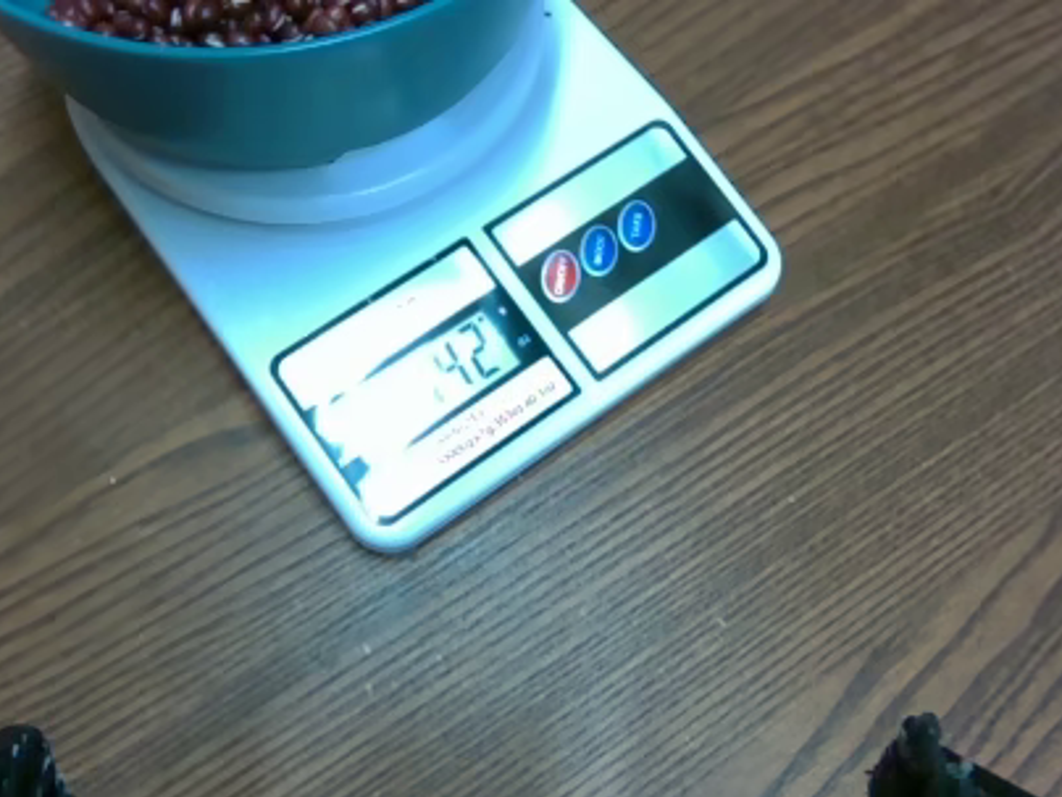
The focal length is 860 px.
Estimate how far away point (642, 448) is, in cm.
25.2
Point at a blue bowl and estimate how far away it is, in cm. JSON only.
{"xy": [261, 106], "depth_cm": 18.3}
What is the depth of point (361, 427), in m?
0.23
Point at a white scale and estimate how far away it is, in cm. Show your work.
Location: (450, 288)
Edges: (221, 342), (624, 60)
Size in the image = √((624 - 221)² + (342 - 60)²) = 492 px
Real size ≈ 15.1 cm
Distance = focal length · real size / size in the image = 860 · 15.1 / 492 = 26.4 cm
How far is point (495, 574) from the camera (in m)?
0.24
